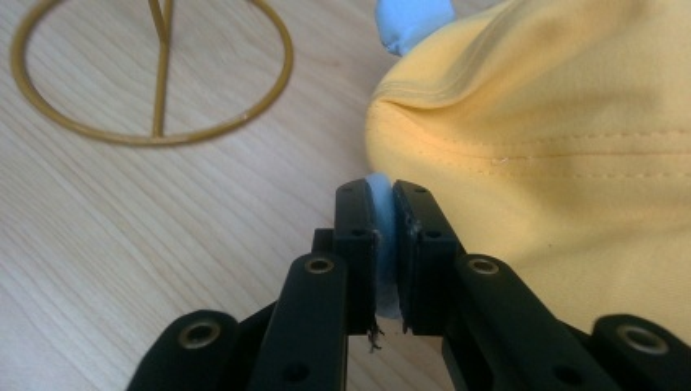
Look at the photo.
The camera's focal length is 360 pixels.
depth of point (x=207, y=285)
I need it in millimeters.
Roughly 163 mm
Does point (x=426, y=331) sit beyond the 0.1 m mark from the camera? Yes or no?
No
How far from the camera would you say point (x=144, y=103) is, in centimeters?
Roughly 20.3 cm
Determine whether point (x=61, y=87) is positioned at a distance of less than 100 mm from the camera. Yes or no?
No
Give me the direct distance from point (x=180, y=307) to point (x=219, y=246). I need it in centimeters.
Roughly 3.2 cm
